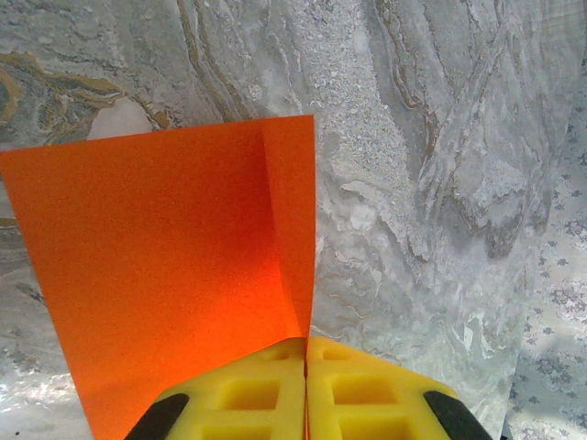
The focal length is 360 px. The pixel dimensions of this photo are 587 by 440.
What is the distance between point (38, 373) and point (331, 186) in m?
0.138

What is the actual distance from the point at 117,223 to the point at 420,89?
0.198m

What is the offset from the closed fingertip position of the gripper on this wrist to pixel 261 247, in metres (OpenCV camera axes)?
(-0.016, -0.025, 0.049)

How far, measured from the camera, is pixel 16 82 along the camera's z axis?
93mm

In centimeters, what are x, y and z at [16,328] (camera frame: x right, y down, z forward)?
(-8.0, 3.1, 10.1)

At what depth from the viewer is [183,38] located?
4.78 inches

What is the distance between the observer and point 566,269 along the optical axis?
59.1 cm

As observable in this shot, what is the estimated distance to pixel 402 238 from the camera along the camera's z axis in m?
0.240

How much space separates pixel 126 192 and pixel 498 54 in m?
0.330

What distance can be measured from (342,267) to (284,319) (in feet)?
0.184

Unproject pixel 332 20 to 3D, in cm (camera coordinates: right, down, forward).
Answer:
(1.6, -9.4, 16.7)

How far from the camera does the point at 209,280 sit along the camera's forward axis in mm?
132

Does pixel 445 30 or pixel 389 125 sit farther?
pixel 445 30

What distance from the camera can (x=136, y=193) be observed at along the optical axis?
11.2 centimetres

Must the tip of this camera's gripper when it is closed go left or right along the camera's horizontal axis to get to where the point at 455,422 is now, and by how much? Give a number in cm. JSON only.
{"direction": "right", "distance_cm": 2.3}

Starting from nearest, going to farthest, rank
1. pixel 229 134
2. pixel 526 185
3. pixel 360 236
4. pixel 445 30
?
pixel 229 134 < pixel 360 236 < pixel 445 30 < pixel 526 185

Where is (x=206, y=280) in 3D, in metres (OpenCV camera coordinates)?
(-0.033, 0.022, 0.132)

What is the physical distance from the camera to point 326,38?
0.166 metres

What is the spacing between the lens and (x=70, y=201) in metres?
0.102

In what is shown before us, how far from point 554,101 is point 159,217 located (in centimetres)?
52.6

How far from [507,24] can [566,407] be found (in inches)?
23.02

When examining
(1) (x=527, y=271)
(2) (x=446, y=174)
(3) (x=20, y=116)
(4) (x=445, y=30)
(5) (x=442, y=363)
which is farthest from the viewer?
(1) (x=527, y=271)

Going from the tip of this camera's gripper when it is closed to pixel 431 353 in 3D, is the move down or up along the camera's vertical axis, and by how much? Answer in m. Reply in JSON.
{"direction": "down", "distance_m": 0.077}

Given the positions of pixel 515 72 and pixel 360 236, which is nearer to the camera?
pixel 360 236

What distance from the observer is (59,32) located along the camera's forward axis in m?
0.098

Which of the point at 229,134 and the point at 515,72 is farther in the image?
the point at 515,72

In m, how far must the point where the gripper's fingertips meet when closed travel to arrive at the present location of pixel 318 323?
0.102
